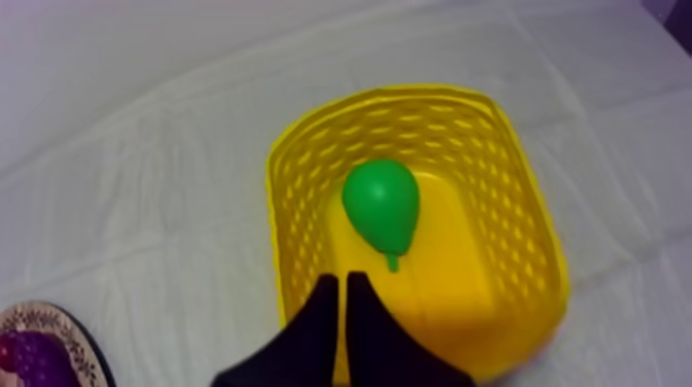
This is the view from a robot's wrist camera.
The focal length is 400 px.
What's the round green pear at (380, 197)'s width?
=> 2.8 in
